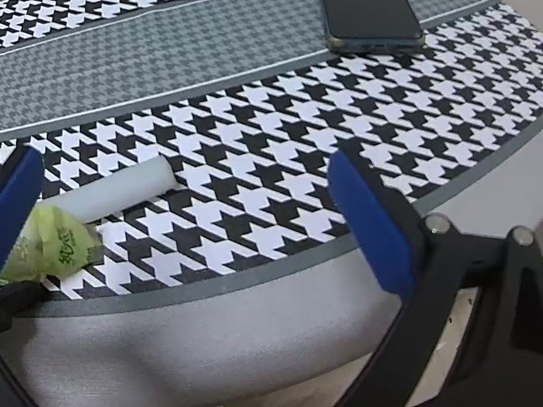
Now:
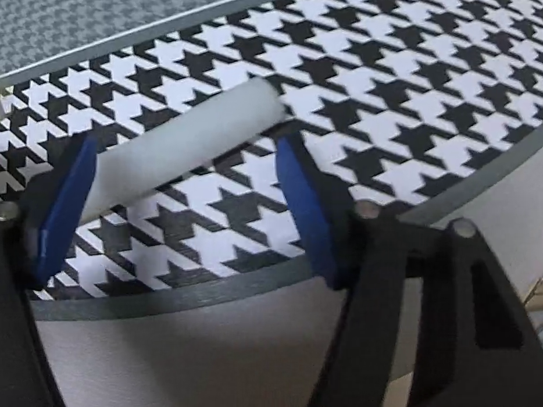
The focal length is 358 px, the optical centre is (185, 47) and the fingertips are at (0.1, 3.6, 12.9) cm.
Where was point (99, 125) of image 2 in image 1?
[48, 181]
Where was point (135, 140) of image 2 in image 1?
[69, 192]
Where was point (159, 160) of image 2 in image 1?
[83, 207]
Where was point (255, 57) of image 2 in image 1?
[167, 141]
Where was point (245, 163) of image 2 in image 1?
[146, 216]
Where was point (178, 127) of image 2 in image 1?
[98, 187]
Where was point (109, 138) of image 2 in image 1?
[53, 190]
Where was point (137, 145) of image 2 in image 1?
[70, 196]
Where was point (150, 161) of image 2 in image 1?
[76, 207]
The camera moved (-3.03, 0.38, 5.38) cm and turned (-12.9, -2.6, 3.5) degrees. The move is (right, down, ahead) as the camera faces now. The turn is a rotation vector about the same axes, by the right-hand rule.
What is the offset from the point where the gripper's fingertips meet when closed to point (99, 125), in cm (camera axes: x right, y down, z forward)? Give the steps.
Same point in image 1: (48, 181)
Lens distortion: too large to triangulate
Estimated depth ≈ 15.4 cm
Right of the camera ≈ -3.8 cm
Down from the camera ≈ 3.5 cm
Offset = (right, down, depth) − fingertips = (-3.8, 3.5, 15.4) − (0.1, 3.6, 12.9) = (-3.9, -0.1, 2.5) cm
Between the fingers? no
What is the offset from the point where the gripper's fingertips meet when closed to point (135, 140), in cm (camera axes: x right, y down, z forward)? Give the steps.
Same point in image 1: (69, 192)
Lens distortion: too large to triangulate
Estimated depth ≈ 13.5 cm
Right of the camera = (x − centre x) × depth / focal length = (135 − 185) × 13.5 / 358 = -1.9 cm
Down from the camera = (y − centre y) × depth / focal length = (140 − 47) × 13.5 / 358 = 3.5 cm
Offset = (right, down, depth) − fingertips = (-1.9, 3.5, 13.5) − (0.1, 3.6, 12.9) = (-2.0, -0.1, 0.6) cm
Between the fingers? maybe
